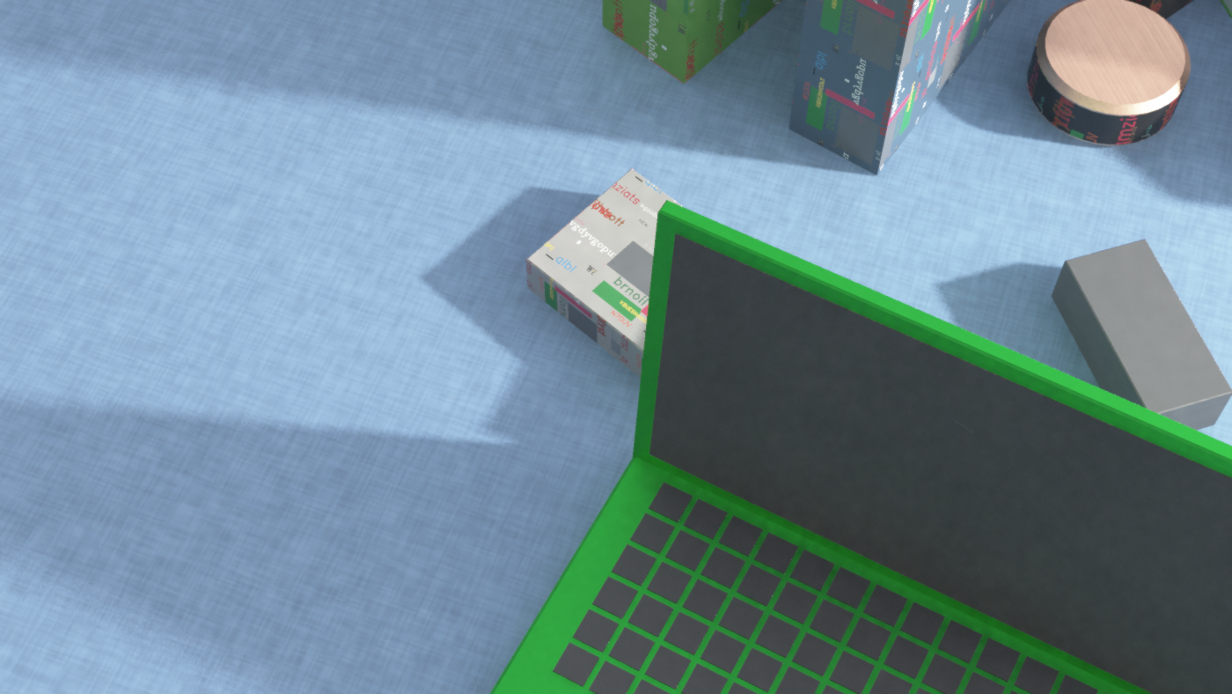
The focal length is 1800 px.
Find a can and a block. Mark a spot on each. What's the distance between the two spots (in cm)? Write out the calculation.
Can: pixel (1108, 71), depth ≈ 99.2 cm
Block: pixel (1140, 335), depth ≈ 90.3 cm
Gap across the image ≈ 14.6 cm
Depth gap = 99.2 − 90.3 = 8.9 cm
Distance = √(gap across the image² + depth gap²) = √(14.6² + 8.9²) = 17.1 cm
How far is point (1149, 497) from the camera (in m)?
0.721
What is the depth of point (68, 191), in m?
0.990
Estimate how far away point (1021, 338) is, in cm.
94.3
